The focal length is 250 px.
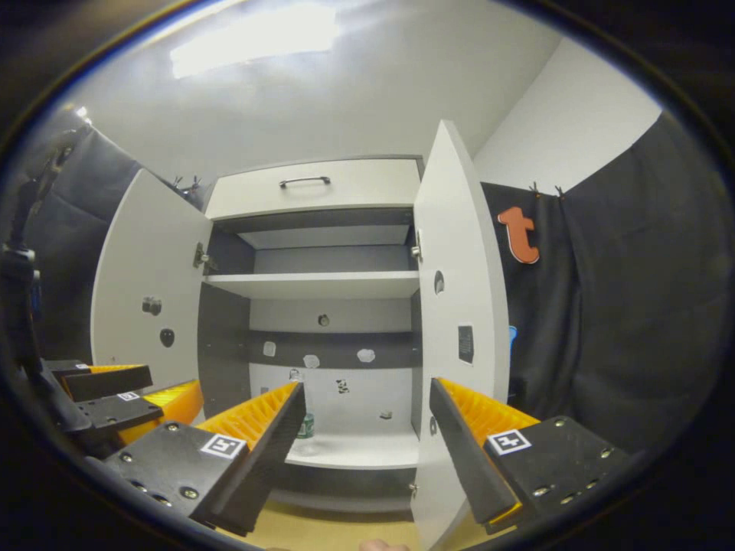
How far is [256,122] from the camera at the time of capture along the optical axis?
4.869ft

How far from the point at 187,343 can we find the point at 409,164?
0.65m

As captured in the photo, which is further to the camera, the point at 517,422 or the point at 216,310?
the point at 216,310

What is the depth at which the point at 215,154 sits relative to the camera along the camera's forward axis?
174.9 centimetres

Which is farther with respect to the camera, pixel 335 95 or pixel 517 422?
pixel 335 95

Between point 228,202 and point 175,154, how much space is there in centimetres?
225.5

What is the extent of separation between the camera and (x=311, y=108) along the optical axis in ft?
4.73

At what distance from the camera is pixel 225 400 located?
45.2 centimetres

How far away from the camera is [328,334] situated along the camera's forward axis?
677mm

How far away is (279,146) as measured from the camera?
72.20 inches

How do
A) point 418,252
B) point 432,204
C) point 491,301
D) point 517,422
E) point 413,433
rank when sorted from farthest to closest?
point 413,433
point 418,252
point 432,204
point 491,301
point 517,422

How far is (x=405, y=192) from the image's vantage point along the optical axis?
1.560 ft

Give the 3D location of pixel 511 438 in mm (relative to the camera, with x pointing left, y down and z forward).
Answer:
(-55, 70, 61)

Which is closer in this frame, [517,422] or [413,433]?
[517,422]

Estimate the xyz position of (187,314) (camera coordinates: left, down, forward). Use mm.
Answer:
(350, 84, 376)

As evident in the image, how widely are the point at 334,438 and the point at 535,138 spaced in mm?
2117

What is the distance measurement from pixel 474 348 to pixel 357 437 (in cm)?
58.8

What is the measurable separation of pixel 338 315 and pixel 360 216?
13.50 inches

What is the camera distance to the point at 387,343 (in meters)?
0.68

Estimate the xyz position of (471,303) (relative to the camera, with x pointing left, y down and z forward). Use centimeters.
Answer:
(-9.9, 3.0, 21.5)

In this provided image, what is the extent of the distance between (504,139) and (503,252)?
5.088 feet

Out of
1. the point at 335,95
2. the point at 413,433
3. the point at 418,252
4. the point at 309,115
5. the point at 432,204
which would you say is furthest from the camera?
the point at 309,115

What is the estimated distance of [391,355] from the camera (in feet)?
2.18
